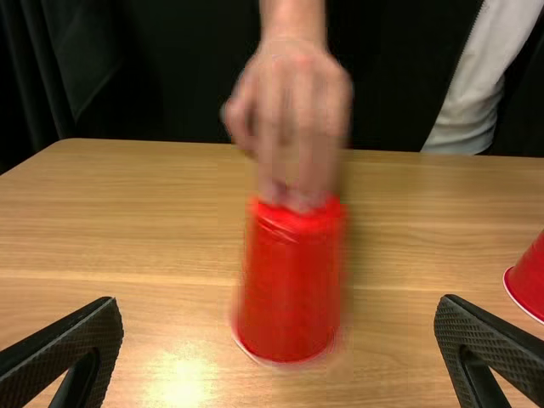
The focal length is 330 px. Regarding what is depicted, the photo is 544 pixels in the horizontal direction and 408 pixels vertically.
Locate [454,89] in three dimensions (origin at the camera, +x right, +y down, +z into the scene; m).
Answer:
(0.322, -0.202, 0.591)

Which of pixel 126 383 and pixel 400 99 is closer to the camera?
pixel 126 383

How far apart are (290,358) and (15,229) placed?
1.104 feet

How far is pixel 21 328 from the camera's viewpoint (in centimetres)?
26.1

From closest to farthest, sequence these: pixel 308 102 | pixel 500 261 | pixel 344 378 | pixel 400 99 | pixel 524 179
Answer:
pixel 308 102
pixel 344 378
pixel 500 261
pixel 524 179
pixel 400 99

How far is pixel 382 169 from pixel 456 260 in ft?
0.73

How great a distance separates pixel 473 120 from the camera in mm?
617

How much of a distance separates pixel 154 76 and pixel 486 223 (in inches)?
25.16

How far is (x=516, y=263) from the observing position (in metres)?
0.35

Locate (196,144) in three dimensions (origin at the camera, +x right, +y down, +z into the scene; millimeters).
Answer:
(-141, -104, 599)

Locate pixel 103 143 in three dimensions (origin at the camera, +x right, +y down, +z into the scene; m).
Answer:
(-0.308, -0.107, 0.593)

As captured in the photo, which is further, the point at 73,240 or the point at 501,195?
the point at 501,195

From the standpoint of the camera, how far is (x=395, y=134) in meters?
0.64

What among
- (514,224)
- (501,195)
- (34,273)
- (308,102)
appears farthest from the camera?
(501,195)

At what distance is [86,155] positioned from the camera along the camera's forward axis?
21.53 inches

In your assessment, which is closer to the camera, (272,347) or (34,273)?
(272,347)

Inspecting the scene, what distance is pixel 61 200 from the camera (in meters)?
0.42

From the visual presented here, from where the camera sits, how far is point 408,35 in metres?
0.56

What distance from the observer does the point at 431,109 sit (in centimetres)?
60.9

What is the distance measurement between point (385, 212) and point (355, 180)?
0.09 metres

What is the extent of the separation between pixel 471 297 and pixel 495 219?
0.551ft

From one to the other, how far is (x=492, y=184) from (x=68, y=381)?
58.6 cm

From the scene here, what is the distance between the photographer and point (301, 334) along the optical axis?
0.23 metres
